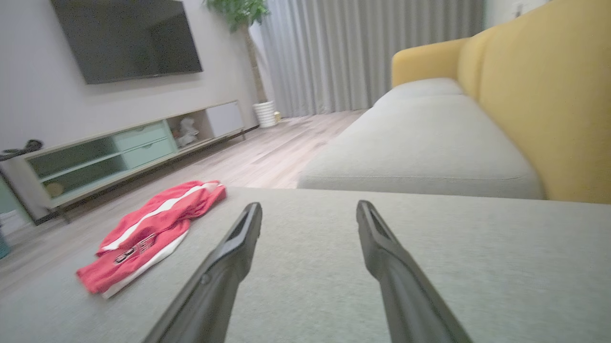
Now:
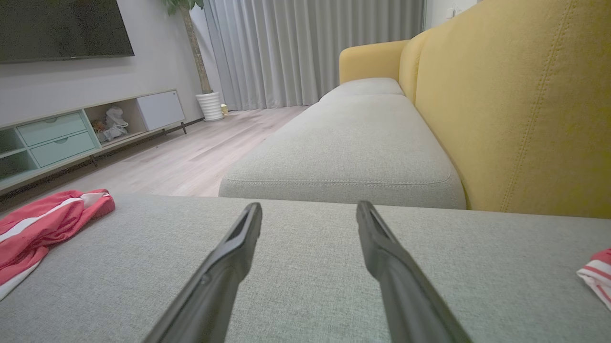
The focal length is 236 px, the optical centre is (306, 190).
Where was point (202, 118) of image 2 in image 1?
[258, 125]
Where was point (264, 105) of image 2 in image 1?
[314, 112]
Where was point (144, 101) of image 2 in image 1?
[212, 111]
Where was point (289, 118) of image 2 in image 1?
[345, 122]
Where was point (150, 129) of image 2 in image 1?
[216, 136]
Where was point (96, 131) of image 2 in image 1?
[174, 138]
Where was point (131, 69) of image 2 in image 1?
[200, 83]
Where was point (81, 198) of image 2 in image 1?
[204, 186]
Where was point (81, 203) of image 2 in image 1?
[206, 190]
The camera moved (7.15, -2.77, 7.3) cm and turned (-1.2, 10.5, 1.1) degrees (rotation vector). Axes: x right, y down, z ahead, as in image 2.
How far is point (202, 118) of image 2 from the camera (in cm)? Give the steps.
Match in image 1: (258, 125)
Lens distortion: small
Corrected for the turn = (258, 125) rotated by (1.2, -10.5, -1.1) degrees = (209, 117)
Shift in x = 209 - 202 = 7 px, too small to triangulate
Estimated depth ≈ 342.6 cm
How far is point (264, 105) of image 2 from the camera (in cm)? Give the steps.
Match in image 1: (314, 112)
Lens distortion: small
Corrected for the turn = (314, 112) rotated by (1.2, -10.5, -1.1) degrees = (269, 106)
Shift in x = 269 - 264 = 5 px, too small to triangulate
Estimated depth ≈ 383.5 cm
